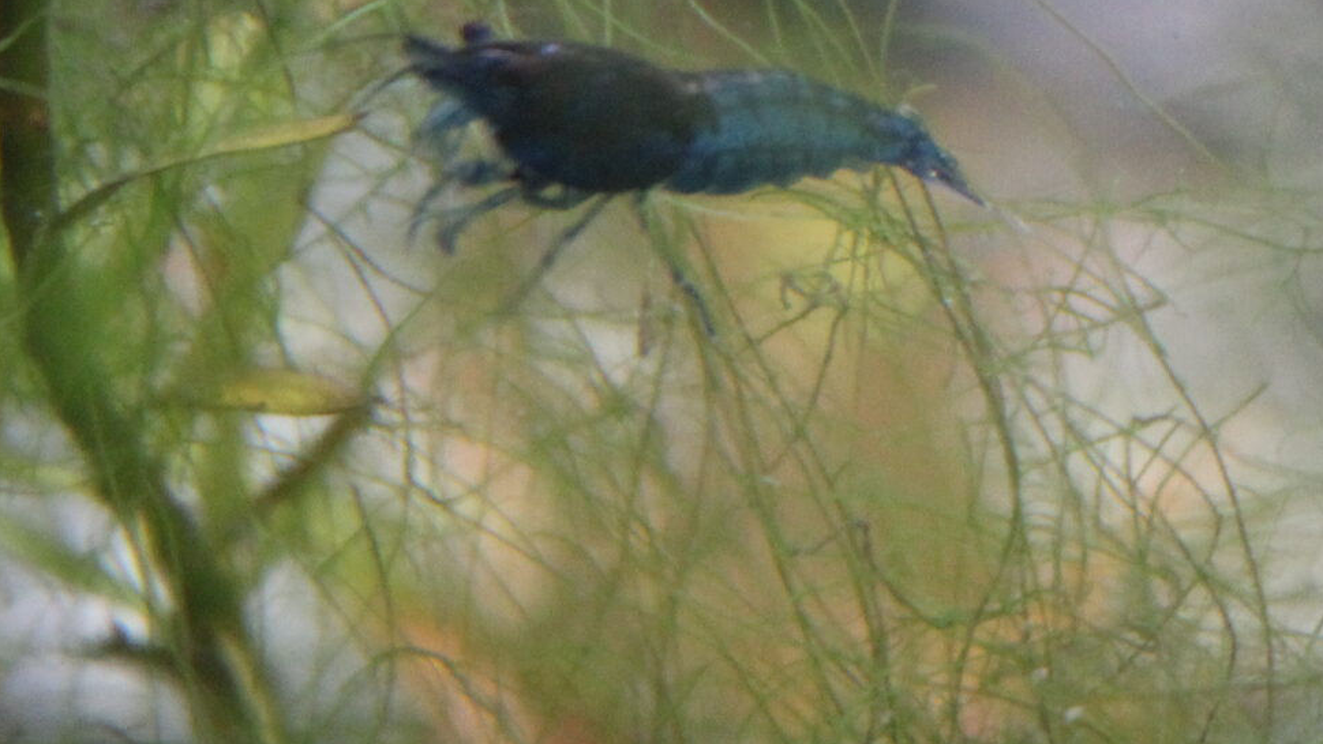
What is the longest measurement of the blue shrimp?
2.1 cm
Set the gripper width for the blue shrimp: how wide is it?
0.5 cm
